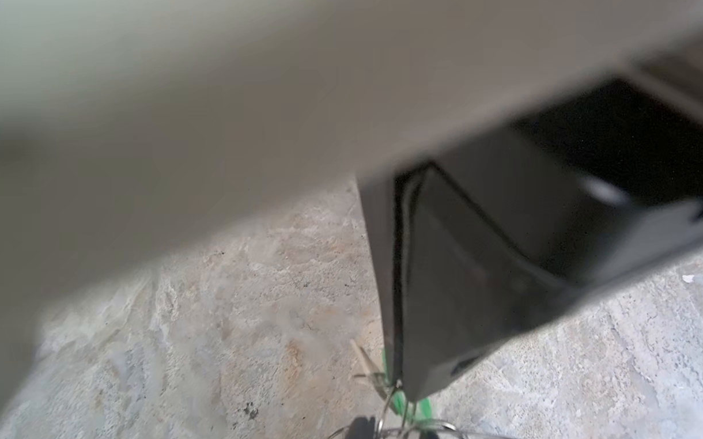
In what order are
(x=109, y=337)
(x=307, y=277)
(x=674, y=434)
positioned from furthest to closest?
(x=109, y=337), (x=307, y=277), (x=674, y=434)

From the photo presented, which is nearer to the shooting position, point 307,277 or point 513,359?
point 513,359

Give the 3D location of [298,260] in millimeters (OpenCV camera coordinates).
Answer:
(-42, 32, 324)

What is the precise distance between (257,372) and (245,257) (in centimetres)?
9.4

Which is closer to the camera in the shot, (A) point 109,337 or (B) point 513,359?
(B) point 513,359

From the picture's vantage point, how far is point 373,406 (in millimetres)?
248

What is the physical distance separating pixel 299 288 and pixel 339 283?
0.107ft

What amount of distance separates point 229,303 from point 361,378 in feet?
0.412

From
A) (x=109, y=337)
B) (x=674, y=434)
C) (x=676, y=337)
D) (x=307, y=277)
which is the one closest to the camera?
(x=674, y=434)

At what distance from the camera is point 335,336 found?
0.280m

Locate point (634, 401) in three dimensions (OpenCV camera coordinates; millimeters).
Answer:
(163, 98, 207)

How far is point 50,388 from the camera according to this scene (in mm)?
326

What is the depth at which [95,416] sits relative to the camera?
30.2cm

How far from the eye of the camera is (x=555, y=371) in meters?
0.227

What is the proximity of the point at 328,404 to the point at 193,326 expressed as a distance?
129 mm

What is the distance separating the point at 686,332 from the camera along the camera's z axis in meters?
0.216

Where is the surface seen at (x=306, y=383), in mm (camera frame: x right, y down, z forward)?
(-29, 104, 268)

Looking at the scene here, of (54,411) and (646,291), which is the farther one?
(54,411)

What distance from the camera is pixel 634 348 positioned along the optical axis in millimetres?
220

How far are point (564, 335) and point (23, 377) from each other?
25.6cm

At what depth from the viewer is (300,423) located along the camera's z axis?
0.256 m

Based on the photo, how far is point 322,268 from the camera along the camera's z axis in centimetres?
31.4

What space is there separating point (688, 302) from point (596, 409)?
9.0 cm
